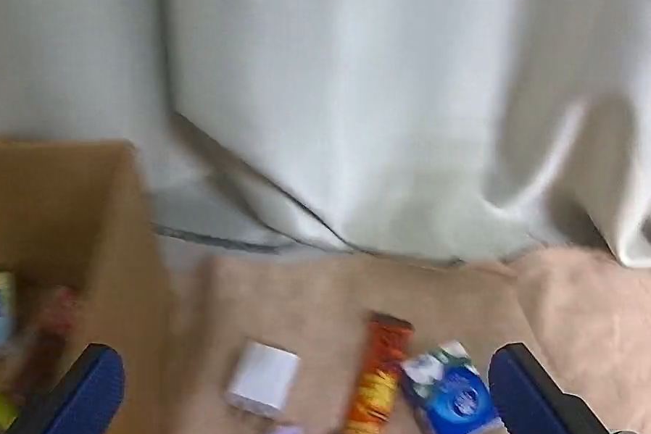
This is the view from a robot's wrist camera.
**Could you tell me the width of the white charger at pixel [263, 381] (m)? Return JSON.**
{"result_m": 0.038}

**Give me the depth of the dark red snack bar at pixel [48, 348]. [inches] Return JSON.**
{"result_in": 10.9}

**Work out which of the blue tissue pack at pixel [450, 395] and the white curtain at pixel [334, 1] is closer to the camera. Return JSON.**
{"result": "white curtain"}

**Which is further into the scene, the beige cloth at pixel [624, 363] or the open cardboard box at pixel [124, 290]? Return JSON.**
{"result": "beige cloth"}

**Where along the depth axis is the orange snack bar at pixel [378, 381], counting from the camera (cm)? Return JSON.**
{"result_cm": 27.8}

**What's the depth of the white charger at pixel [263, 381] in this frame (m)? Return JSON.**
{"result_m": 0.269}

